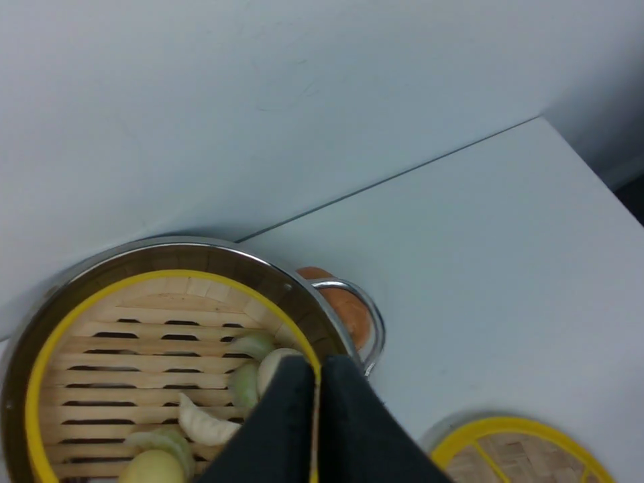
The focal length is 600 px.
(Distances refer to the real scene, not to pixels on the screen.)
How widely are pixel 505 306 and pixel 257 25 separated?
0.429 meters

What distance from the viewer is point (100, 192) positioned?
0.384 meters

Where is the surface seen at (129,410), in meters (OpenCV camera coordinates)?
(-0.146, 0.128, 0.453)

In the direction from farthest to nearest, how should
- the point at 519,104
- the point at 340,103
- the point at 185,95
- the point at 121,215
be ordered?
the point at 519,104, the point at 340,103, the point at 121,215, the point at 185,95

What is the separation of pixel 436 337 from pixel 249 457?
0.545 meters

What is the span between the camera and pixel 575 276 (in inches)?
27.40

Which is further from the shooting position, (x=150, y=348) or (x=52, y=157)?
(x=150, y=348)

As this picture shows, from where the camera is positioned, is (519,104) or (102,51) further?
(519,104)

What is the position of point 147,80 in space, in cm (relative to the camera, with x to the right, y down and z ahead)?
(-9.4, -8.6, 32.4)

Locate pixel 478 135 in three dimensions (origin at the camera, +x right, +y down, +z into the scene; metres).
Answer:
(0.181, -0.123, 0.709)

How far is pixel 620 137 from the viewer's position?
1088 millimetres

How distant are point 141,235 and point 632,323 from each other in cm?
53.8

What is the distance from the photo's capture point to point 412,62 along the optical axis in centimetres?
46.6

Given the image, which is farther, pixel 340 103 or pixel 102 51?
pixel 340 103

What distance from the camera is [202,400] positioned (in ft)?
1.568

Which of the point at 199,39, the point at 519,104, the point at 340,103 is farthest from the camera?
the point at 519,104

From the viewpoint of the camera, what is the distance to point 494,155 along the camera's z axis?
2.483ft

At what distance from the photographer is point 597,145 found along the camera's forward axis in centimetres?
104.8

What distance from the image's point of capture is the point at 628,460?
0.595 m

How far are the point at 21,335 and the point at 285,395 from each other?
392 millimetres

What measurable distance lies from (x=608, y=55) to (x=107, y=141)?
0.592m

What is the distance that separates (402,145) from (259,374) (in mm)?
270

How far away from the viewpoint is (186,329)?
0.495 metres
